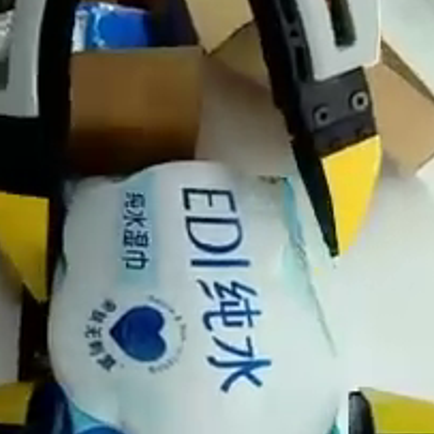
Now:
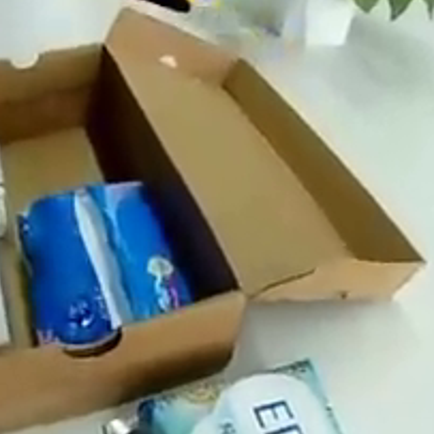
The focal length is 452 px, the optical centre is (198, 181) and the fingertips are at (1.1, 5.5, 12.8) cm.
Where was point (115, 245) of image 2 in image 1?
[93, 37]
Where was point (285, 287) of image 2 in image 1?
[244, 40]
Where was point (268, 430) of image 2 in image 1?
[193, 215]
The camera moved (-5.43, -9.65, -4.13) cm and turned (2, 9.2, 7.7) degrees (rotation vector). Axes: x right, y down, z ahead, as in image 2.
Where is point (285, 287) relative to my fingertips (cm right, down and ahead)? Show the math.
Match in image 1: (244, 40)
Lens distortion: small
With the camera's turn undone = (244, 40) rotated by (-2, -9.2, -7.7) degrees = (153, 57)
Shift in y = 57 - 287 = -230 px
Pixels from centre = 57 - 181 = -124 px
Depth = (focal length * move down - pixels from centre * move ahead) / shift = (452 * (-9.65) - (-124) * (-4.13)) / (-230) = (-4361.8 - 512.12) / (-230) = -4873.92 / (-230) = 21.2 cm
Right of the camera ~ 4.2 cm
Down from the camera ~ 5.1 cm
From the fingertips = (right, down, depth) - fingertips = (4.2, 5.1, 21.2) - (1.1, 5.5, 12.8) = (3.1, -0.4, 8.4) cm
Would closing now pinch that exact spot? no
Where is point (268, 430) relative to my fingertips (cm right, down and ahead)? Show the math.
Match in image 1: (193, 215)
Lens distortion: too large to triangulate
Depth by eye ~ 18.1 cm
Right of the camera ~ 3.1 cm
Down from the camera ~ 11.3 cm
From the fingertips = (right, down, depth) - fingertips = (3.1, 11.3, 18.1) - (1.1, 5.5, 12.8) = (2.0, 5.8, 5.3) cm
Would closing now pinch that exact spot? no
